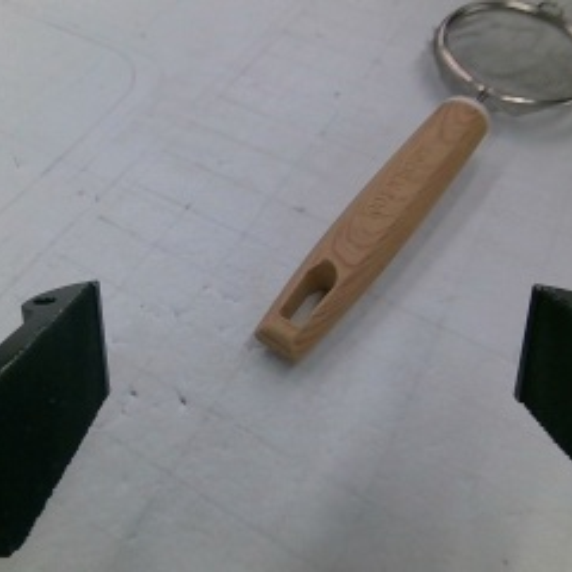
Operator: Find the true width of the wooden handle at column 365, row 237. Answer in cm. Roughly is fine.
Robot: 2 centimeters
